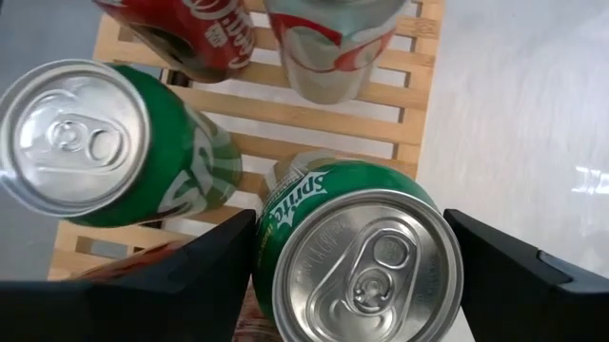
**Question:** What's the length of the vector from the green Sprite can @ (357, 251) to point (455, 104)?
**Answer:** 37.3 centimetres

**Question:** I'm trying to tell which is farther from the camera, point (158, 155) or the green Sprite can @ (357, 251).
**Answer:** point (158, 155)

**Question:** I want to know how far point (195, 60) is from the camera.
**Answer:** Approximately 17.7 centimetres.

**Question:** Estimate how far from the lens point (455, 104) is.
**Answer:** Its depth is about 39.4 centimetres.

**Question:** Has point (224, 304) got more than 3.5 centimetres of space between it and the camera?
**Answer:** yes

